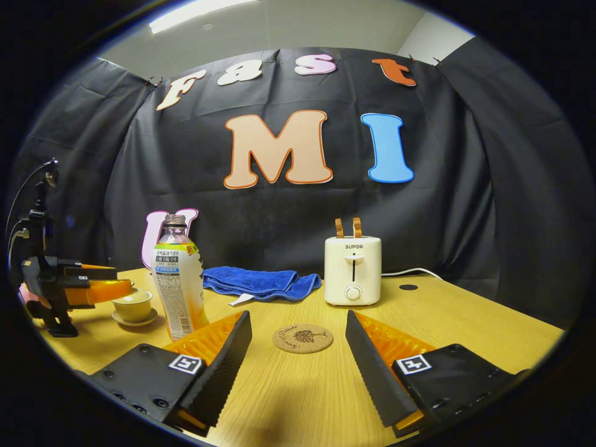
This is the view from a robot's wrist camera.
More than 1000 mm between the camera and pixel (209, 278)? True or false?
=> false
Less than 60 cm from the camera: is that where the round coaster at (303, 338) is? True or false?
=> true
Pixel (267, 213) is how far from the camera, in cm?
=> around 70.3 cm
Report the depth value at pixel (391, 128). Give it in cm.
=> around 61.0 cm
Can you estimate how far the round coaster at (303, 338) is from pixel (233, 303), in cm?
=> around 22.5 cm
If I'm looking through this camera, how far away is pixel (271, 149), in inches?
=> around 26.0 in
